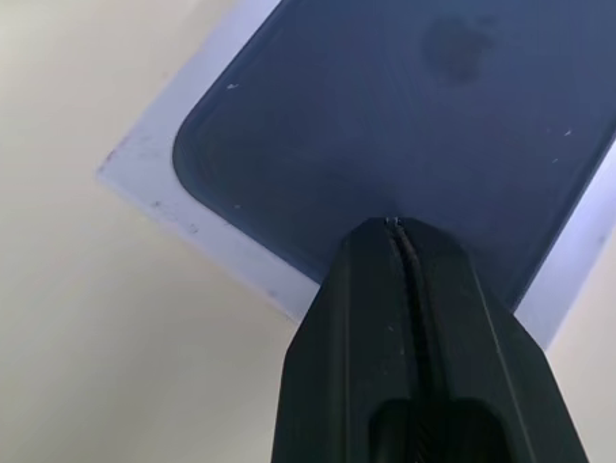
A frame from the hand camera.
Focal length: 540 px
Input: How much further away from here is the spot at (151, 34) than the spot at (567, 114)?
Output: Approx. 4 centimetres
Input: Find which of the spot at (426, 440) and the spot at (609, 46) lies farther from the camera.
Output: The spot at (609, 46)
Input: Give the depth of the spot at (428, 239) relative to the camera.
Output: Approx. 8 centimetres
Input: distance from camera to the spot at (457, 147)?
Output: Approx. 10 centimetres
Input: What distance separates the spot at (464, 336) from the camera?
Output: Approx. 6 centimetres
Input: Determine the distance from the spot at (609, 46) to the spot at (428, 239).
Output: Approx. 6 centimetres
